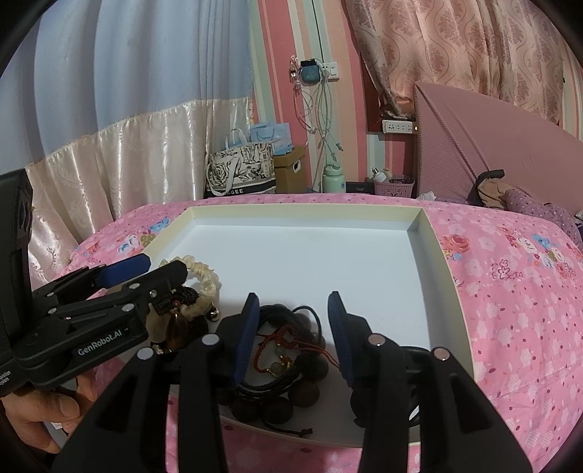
**I'd like to know which is nearer the camera: the spot at pixel (331,65) or the spot at pixel (437,305). Answer in a sentence.**
From the camera's viewpoint, the closer of the spot at pixel (331,65) and the spot at pixel (437,305) is the spot at pixel (437,305).

**Please tell me the depth of the spot at pixel (284,379) as seen from the camera. A rough figure will do. Answer in a sentence.**
The range from the camera to the spot at pixel (284,379) is 12 centimetres.

**So how far away from us is the spot at pixel (416,254) in this picture? A rough figure will do. Answer in a sentence.**
The distance between the lens and the spot at pixel (416,254) is 22 centimetres.

**Which one is closer up, the spot at pixel (273,328) or the spot at pixel (141,361)? Answer in a sentence.**
From the camera's viewpoint, the closer of the spot at pixel (273,328) and the spot at pixel (141,361) is the spot at pixel (141,361).

**Looking at this photo, what's the depth of the spot at pixel (121,179)? A rough figure will do. Answer in a sentence.**
The spot at pixel (121,179) has a depth from the camera of 46 centimetres.

**Measure the spot at pixel (141,361) to the spot at pixel (437,305), straight line. A rough figure will do. Answer in a sentence.**
Between the spot at pixel (141,361) and the spot at pixel (437,305), the distance is 21 centimetres.

